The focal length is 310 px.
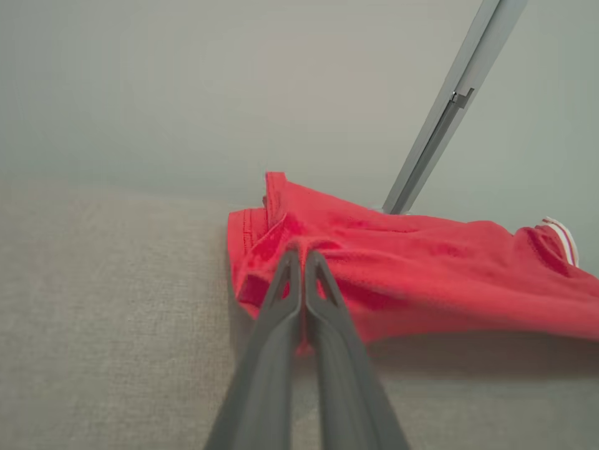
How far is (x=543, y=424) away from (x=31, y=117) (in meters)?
0.655

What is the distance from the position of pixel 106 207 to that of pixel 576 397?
15.38 inches

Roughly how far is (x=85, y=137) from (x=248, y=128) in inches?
9.48

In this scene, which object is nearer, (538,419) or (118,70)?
(538,419)

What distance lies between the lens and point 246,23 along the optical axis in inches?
16.58

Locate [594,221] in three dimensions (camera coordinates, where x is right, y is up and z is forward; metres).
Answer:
(0.770, 0.010, 0.750)

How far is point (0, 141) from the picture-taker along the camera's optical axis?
44.3cm

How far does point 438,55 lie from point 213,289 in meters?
0.506

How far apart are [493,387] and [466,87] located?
20.14 inches

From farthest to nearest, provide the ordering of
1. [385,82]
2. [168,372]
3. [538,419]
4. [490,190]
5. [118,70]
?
1. [490,190]
2. [385,82]
3. [118,70]
4. [538,419]
5. [168,372]

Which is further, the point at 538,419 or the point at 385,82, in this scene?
the point at 385,82

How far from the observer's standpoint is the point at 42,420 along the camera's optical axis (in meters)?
0.118

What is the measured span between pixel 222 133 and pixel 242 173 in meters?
0.075

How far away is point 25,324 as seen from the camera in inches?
5.89

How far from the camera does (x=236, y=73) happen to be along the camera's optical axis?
0.453 m

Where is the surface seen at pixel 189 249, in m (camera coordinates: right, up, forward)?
(-0.083, -0.019, 0.233)

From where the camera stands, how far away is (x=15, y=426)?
0.113 meters

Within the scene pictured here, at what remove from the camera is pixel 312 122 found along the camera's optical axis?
20.15 inches

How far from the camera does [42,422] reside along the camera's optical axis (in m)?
0.117

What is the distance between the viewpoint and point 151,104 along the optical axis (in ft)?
1.491

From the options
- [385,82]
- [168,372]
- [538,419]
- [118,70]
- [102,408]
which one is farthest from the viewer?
[385,82]

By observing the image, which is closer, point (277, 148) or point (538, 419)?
point (538, 419)

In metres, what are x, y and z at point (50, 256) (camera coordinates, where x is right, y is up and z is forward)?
(-0.158, -0.020, 0.193)
